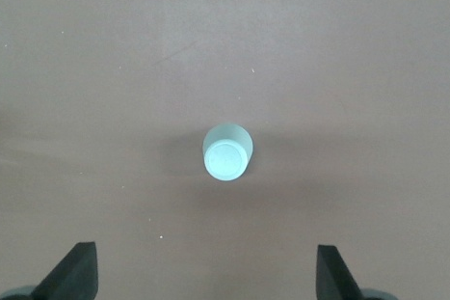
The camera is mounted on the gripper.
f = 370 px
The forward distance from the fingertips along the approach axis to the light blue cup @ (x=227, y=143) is 322 mm.
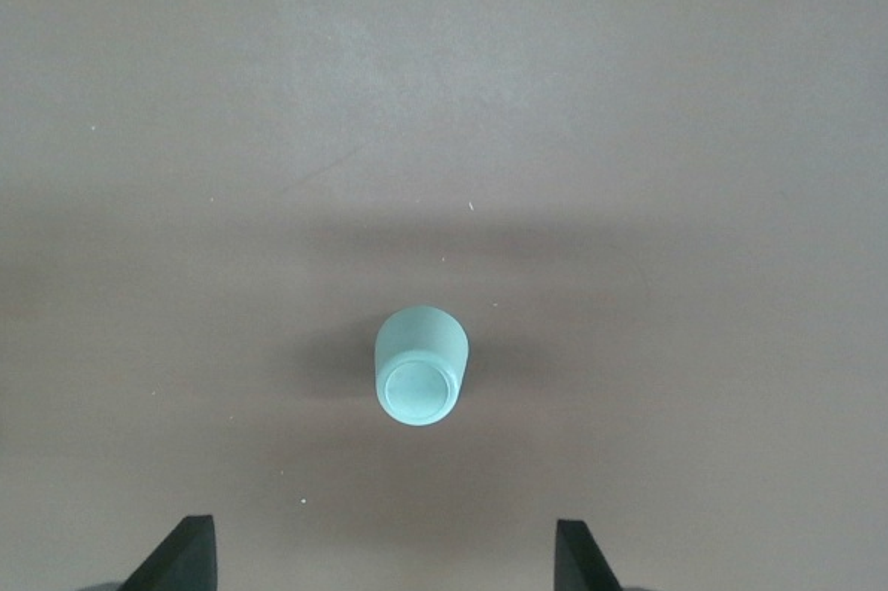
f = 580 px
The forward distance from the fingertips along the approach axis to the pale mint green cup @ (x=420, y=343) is 242 mm.
